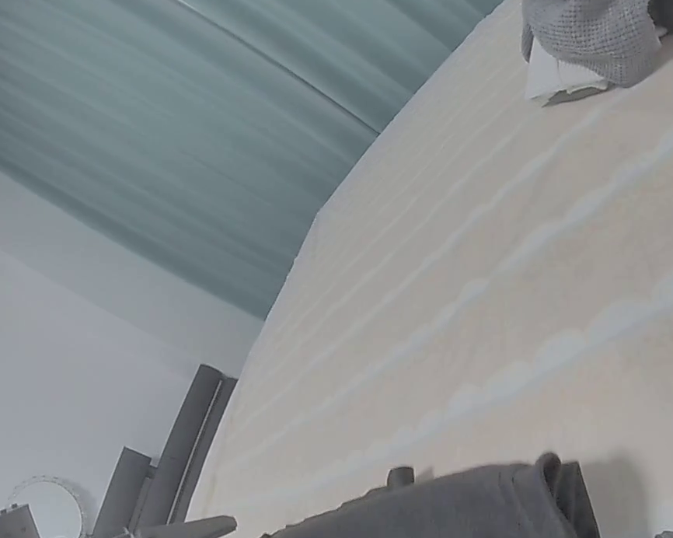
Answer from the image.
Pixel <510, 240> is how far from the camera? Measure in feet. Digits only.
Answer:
0.7
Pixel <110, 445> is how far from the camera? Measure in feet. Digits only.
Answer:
7.1
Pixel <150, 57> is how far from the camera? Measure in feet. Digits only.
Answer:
5.4
